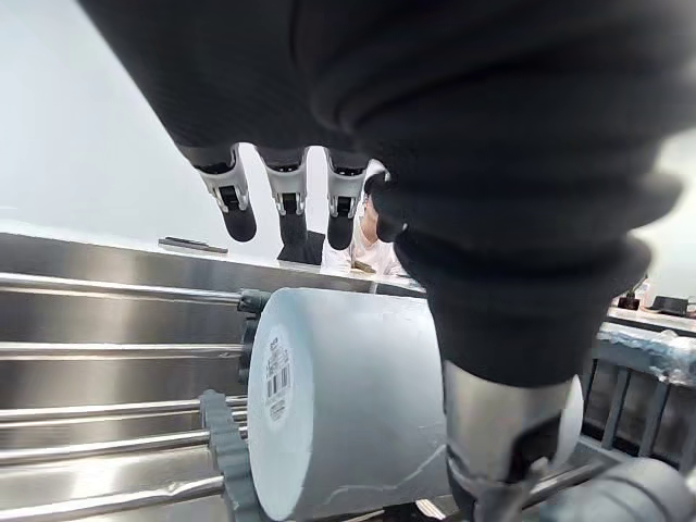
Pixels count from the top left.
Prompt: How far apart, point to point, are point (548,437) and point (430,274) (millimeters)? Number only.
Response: 47

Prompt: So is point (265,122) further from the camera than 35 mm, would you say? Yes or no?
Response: Yes

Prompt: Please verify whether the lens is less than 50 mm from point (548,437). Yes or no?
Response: No

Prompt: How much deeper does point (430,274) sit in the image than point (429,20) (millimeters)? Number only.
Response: 22

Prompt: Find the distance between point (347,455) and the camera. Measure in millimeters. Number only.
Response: 85

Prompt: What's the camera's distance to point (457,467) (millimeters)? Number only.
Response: 82

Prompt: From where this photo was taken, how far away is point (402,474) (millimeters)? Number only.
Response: 96

